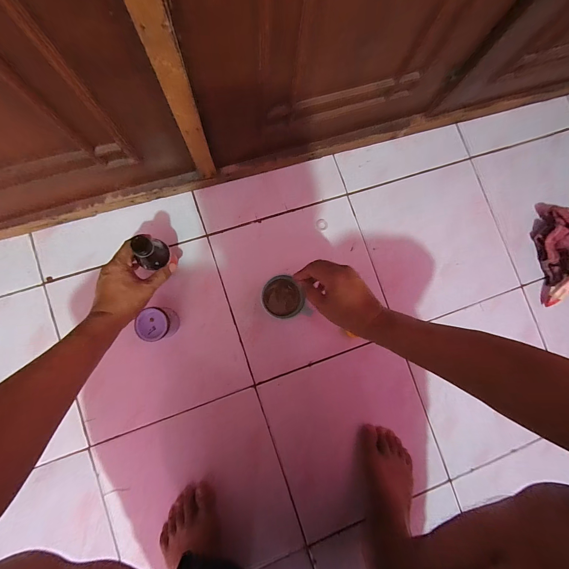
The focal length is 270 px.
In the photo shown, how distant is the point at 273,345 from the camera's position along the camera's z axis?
0.52 meters

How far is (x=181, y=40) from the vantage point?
0.27 meters

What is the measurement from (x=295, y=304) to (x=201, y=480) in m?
0.35

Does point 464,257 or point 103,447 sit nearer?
point 103,447

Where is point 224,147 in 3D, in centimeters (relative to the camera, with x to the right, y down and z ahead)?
(-10.1, -22.9, 45.5)

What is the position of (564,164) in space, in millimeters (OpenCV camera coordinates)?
(651, -280, 632)

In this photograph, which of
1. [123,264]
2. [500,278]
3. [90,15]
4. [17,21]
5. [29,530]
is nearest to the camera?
[17,21]

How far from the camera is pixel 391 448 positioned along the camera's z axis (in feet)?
1.66

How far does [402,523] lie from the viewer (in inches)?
17.90

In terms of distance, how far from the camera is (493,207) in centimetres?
60.2

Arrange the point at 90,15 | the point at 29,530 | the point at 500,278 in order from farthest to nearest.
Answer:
the point at 500,278
the point at 29,530
the point at 90,15

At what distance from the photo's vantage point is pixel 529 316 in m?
0.58

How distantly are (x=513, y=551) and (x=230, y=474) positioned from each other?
42.2 centimetres

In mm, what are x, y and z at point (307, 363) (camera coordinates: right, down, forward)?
(45, 153, 524)

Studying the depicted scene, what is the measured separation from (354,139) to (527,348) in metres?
0.47

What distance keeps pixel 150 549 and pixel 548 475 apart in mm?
723

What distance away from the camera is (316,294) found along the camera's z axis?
16.00 inches

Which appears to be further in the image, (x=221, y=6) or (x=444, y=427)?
(x=444, y=427)

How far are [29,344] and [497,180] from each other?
1.00 metres

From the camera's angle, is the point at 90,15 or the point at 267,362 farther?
the point at 267,362

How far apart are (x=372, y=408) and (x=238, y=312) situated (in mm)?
325

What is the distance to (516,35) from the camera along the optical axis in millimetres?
424

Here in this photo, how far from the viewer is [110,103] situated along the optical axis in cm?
31.4
